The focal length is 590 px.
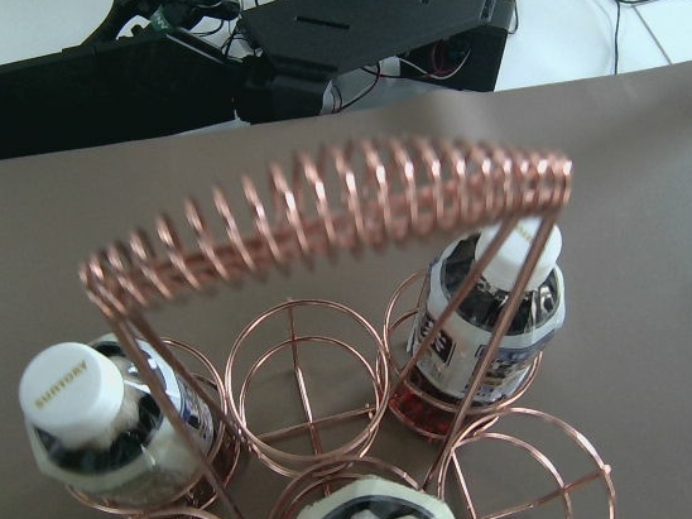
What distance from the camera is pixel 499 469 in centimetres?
42.2

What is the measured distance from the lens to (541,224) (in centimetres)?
19.8

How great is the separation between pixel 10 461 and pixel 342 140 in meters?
0.376

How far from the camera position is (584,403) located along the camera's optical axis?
1.477 ft

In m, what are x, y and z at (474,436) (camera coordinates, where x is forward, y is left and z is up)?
(0.412, -0.090, -0.125)

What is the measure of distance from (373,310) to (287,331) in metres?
0.072

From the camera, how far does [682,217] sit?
541 millimetres

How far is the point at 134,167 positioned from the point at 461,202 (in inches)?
16.99

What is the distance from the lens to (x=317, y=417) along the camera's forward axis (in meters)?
0.432

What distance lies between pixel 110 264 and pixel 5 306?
14.34 inches

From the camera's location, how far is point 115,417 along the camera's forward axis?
0.812 ft

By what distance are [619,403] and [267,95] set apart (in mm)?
414

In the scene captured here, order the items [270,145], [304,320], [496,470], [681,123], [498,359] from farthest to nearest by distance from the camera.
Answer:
[681,123], [270,145], [304,320], [496,470], [498,359]

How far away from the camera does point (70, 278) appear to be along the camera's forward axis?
0.473 metres

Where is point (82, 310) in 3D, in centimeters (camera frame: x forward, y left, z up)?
(46.1, 20.7, -4.0)

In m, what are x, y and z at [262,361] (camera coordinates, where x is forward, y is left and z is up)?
(0.448, 0.064, -0.078)

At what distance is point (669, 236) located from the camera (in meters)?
0.530

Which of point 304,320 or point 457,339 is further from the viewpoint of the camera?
point 304,320

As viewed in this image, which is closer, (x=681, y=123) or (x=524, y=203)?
(x=524, y=203)

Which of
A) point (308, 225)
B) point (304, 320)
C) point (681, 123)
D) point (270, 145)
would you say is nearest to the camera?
point (308, 225)

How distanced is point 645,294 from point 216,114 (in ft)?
1.463

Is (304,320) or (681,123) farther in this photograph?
(681,123)

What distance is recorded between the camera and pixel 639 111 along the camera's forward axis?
60.2 cm
